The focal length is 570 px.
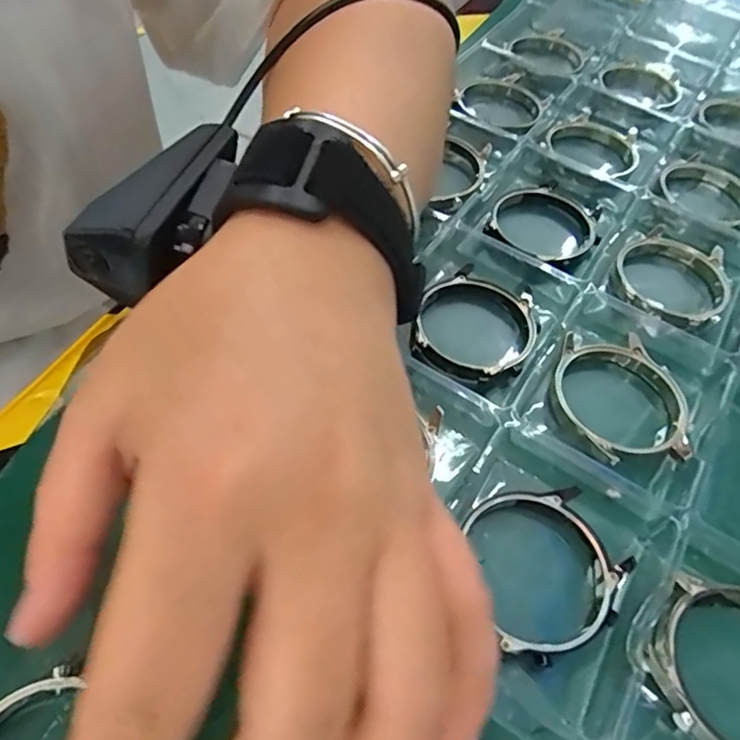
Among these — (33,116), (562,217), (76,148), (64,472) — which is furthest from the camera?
(562,217)

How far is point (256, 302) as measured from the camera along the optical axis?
0.453ft

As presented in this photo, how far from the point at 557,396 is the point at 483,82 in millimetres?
212

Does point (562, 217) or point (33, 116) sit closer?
point (33, 116)

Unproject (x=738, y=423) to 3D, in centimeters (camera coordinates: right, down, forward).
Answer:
(13.5, 2.0, 21.1)

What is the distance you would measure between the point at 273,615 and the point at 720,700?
0.442 ft

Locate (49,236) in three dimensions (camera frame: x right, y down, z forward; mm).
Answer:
(-134, -55, 235)

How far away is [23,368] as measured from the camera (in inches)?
10.81

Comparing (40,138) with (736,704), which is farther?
(40,138)

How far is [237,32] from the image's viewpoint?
0.24 metres

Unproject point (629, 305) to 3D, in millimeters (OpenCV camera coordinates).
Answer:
(105, -26, 233)

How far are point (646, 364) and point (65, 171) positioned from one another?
0.767 ft

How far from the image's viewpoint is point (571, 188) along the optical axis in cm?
27.6

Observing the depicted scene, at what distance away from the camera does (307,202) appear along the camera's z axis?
0.15 meters

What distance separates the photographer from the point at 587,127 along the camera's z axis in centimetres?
30.5

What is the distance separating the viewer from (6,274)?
23.4 centimetres

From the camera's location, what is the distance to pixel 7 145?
196 millimetres

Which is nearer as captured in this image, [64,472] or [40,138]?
[64,472]

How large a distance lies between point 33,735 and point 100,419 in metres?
0.08

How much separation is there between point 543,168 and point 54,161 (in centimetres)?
21.9

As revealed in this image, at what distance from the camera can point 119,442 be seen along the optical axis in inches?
5.03

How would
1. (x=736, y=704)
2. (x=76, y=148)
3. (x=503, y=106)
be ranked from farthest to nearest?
(x=503, y=106) > (x=76, y=148) > (x=736, y=704)

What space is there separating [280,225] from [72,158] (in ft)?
0.41
